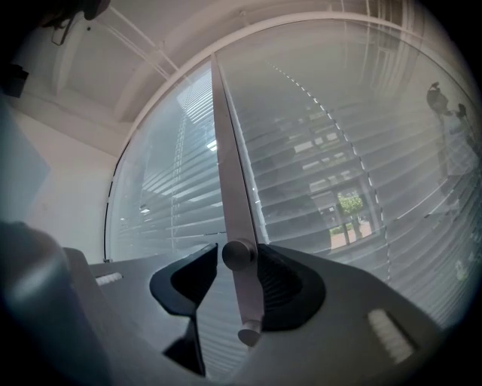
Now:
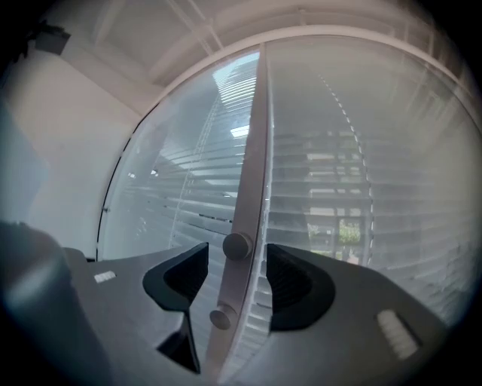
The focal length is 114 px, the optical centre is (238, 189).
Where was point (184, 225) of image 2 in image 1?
[183, 250]
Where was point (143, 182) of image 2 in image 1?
[134, 221]
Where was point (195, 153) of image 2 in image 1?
[174, 176]
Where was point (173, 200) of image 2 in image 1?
[166, 229]
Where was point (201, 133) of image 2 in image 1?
[175, 154]
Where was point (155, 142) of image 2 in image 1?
[136, 177]
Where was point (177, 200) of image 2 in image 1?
[169, 228]
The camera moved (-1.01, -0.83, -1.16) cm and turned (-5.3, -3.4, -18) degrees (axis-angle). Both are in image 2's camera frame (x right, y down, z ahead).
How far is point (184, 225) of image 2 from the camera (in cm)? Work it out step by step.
Match in image 1: (183, 250)
Lens distortion: too large to triangulate
Depth ~ 20.4 cm
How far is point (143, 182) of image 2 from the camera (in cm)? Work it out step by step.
Match in image 1: (134, 221)
Lens distortion: too large to triangulate
Depth ~ 36.7 cm
